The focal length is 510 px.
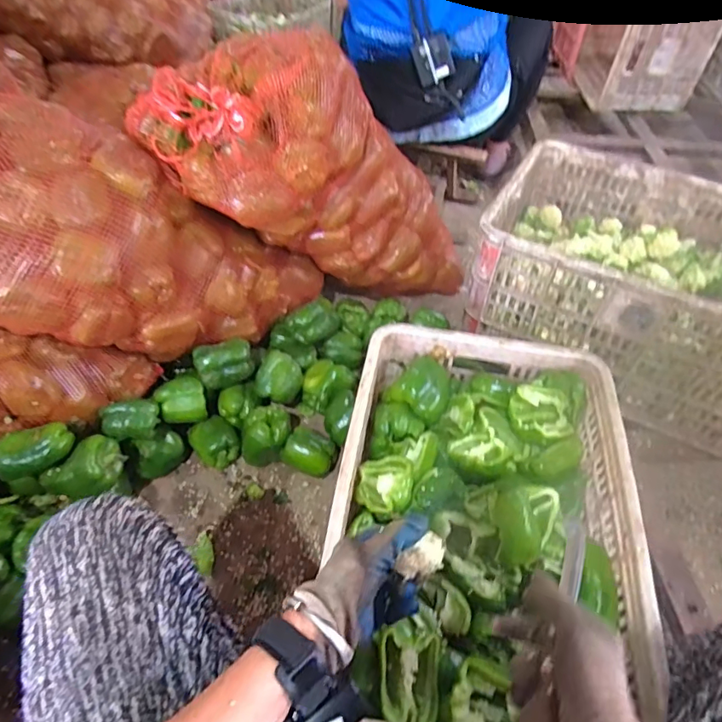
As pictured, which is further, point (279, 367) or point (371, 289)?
point (371, 289)

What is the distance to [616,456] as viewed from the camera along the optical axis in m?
0.66

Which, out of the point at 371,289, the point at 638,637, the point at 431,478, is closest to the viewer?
the point at 638,637

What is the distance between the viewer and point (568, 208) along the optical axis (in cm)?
103.2

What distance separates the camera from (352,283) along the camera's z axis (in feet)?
3.75

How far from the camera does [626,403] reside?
34.17 inches

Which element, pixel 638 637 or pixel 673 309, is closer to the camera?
pixel 638 637

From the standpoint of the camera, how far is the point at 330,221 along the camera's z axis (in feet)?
3.15

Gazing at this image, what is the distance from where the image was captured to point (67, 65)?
161.5 centimetres

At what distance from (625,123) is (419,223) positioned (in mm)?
1039

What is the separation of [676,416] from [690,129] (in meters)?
1.56

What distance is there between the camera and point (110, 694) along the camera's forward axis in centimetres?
35.9

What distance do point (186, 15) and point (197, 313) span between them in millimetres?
1388

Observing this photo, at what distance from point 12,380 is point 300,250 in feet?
1.76

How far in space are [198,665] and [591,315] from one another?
2.314ft

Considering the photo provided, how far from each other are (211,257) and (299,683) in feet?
2.24

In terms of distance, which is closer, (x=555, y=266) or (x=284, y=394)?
(x=555, y=266)

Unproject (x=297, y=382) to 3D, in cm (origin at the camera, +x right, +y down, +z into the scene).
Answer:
(-12.0, 4.1, 95.9)

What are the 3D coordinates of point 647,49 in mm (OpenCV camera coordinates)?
(830, -901, 1472)

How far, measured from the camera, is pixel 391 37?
3.473 feet

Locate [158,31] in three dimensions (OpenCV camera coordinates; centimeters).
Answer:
(-62.6, -102.1, 157.2)

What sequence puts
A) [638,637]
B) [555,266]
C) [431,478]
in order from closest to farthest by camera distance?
[638,637] < [431,478] < [555,266]

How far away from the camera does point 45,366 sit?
826 mm
